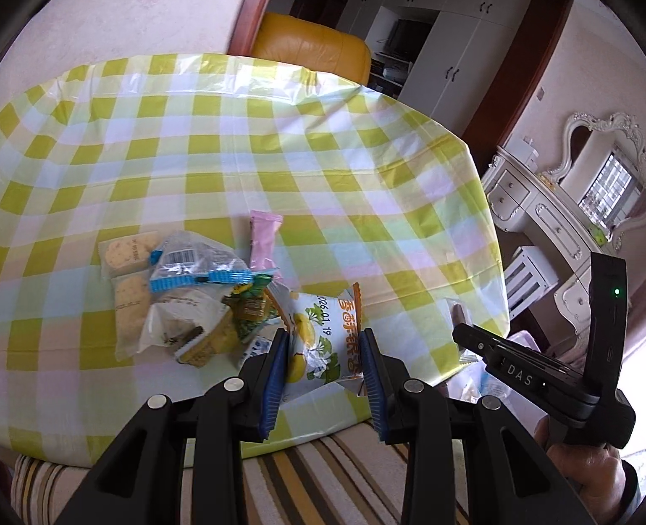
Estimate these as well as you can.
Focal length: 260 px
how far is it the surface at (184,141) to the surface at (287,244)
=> 11.2 inches.
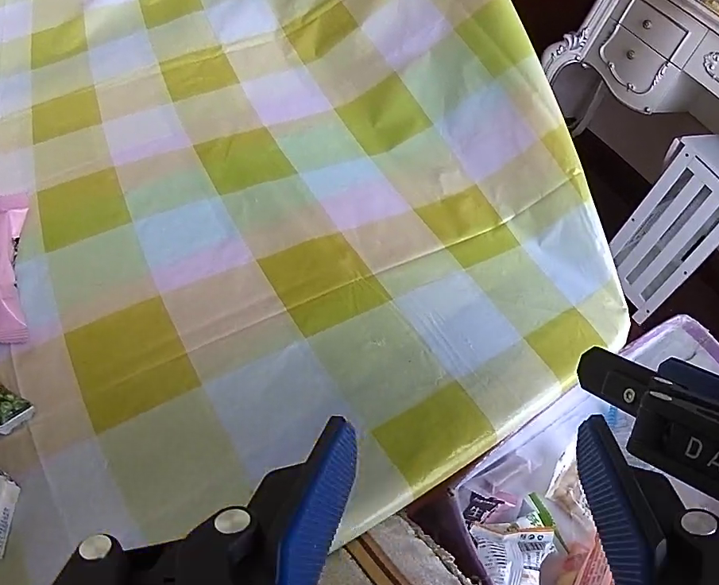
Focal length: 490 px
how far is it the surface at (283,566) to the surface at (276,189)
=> 10.2 inches.
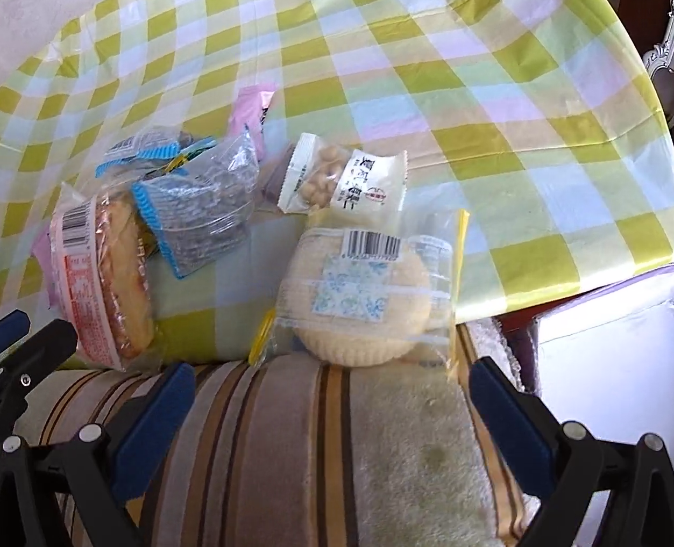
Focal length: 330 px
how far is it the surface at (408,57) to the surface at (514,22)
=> 5.3 inches.
